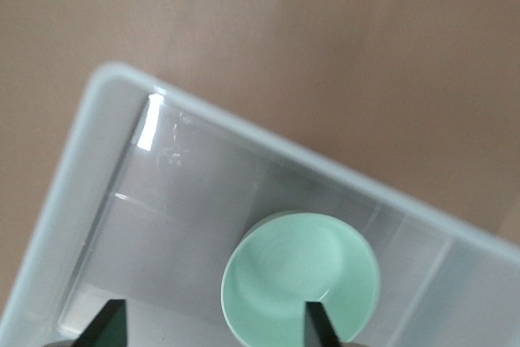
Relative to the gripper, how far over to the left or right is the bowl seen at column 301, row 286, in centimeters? right by 6.5
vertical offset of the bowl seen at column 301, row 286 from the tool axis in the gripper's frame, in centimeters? down by 5.0
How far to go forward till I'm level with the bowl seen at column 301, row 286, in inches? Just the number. 6.1
